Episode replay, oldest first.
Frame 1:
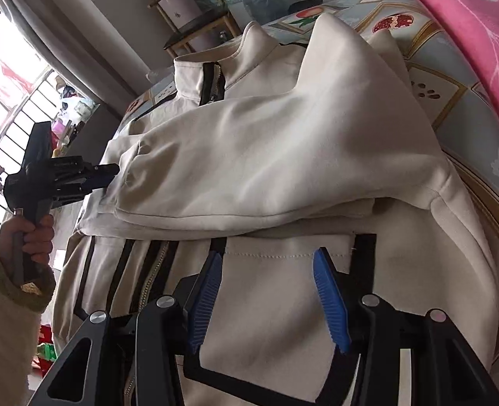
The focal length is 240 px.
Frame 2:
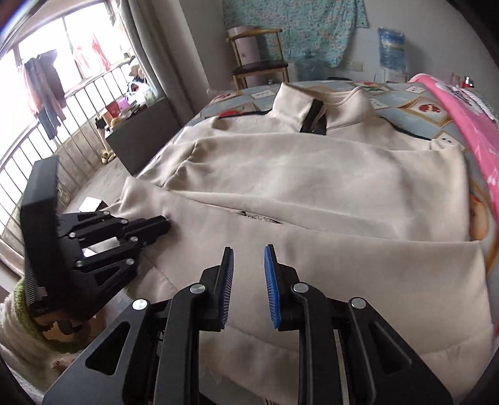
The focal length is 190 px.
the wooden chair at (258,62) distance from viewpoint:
122.8 cm
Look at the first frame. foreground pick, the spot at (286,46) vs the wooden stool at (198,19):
the spot at (286,46)
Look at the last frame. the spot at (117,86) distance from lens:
178.0 cm
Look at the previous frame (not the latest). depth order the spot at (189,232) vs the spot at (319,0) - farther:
the spot at (319,0)
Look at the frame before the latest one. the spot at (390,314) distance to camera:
6.4 cm
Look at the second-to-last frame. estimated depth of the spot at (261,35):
26.8 cm
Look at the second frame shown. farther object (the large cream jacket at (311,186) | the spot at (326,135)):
the spot at (326,135)
